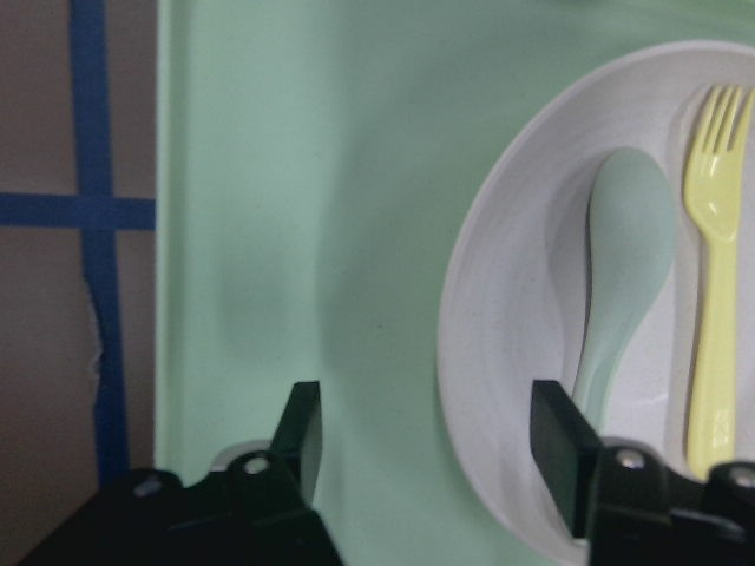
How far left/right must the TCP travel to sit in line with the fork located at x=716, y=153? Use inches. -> right 4.1in
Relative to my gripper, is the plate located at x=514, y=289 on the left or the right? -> right
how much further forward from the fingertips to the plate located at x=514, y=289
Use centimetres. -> 3.8cm
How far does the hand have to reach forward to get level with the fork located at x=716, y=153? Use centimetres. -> 5.6cm
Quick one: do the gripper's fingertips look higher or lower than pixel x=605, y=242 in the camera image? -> lower
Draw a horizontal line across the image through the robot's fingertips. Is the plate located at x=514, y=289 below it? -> no
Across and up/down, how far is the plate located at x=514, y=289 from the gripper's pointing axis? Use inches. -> right 1.2in, up 1.1in
